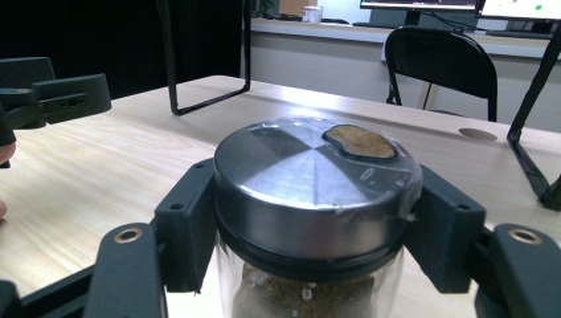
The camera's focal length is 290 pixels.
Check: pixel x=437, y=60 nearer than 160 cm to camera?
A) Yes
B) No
A
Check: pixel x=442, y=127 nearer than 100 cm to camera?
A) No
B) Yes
B
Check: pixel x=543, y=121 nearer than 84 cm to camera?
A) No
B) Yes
A
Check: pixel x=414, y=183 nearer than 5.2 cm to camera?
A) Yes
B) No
B
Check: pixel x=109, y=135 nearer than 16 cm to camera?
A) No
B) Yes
A
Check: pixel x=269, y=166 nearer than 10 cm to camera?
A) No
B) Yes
B
